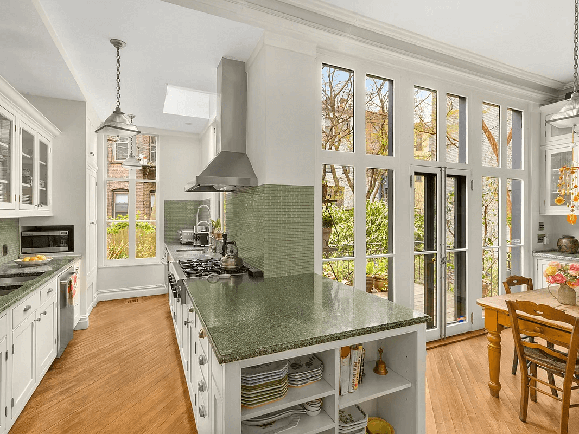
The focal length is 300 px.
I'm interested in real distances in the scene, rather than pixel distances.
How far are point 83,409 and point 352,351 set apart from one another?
2112mm

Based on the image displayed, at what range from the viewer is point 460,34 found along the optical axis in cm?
292

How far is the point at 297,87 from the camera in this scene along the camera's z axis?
260 cm

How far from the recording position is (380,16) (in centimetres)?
258

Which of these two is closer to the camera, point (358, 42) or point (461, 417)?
point (461, 417)

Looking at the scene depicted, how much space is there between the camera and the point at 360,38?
9.34 feet

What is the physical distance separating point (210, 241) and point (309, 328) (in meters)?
3.43

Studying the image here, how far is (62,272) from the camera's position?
292 cm

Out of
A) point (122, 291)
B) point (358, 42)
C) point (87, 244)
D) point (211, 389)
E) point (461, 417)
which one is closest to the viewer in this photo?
point (211, 389)

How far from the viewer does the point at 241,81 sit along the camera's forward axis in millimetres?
2865

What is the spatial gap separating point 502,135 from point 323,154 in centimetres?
268

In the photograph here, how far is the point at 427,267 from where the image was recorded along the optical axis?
3.41 metres

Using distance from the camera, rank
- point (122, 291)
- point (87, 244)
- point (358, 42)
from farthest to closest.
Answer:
point (122, 291) > point (87, 244) > point (358, 42)

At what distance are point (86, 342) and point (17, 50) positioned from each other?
2921 mm

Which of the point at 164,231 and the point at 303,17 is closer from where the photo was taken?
the point at 303,17

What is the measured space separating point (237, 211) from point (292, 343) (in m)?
2.13

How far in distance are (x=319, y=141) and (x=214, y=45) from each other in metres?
1.23

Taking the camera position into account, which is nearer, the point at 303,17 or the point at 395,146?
the point at 303,17

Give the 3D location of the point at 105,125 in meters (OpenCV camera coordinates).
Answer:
(-1.63, -0.81, 2.65)

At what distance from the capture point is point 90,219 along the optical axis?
160 inches

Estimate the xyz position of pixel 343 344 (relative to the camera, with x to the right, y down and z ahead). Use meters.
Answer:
(0.24, 0.57, 1.37)

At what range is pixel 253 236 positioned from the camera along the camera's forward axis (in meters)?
2.71

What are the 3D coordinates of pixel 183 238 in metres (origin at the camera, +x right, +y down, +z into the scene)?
(-1.82, 0.36, 5.13)
